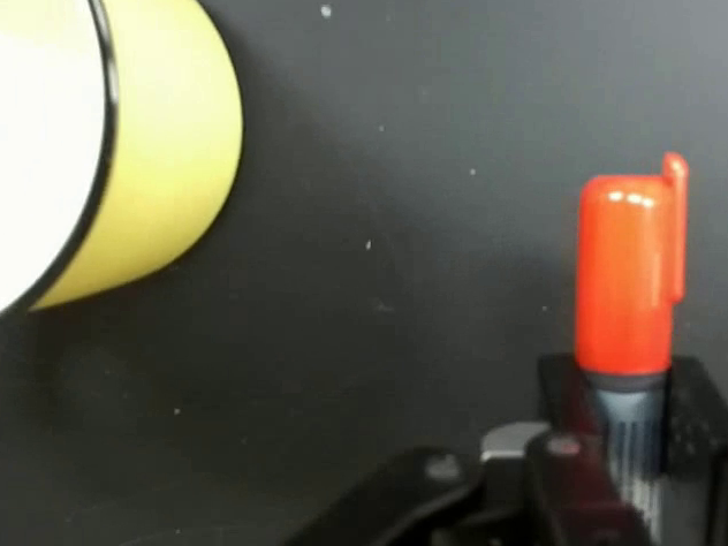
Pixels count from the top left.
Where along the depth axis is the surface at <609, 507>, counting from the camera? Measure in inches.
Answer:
3.9
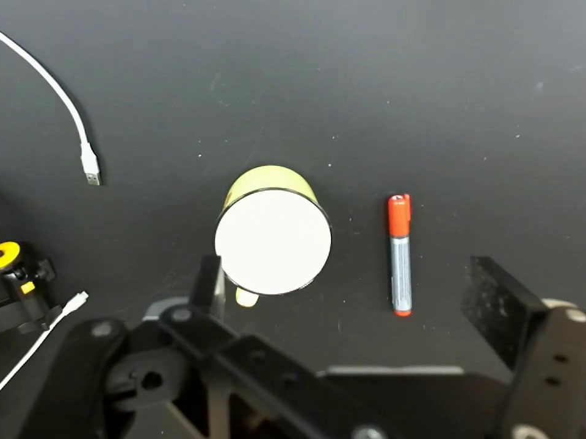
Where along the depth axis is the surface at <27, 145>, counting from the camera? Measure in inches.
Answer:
15.6
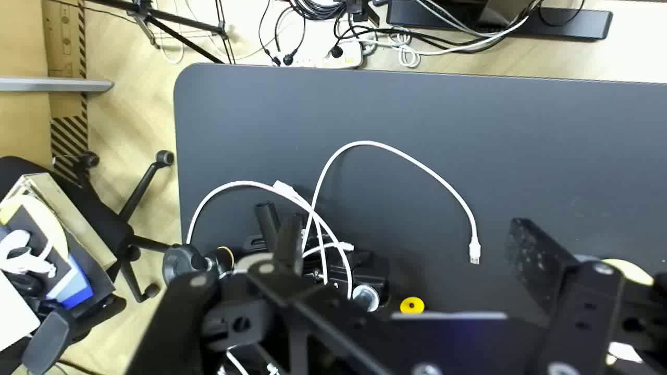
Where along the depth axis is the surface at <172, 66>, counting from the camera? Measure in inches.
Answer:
60.1
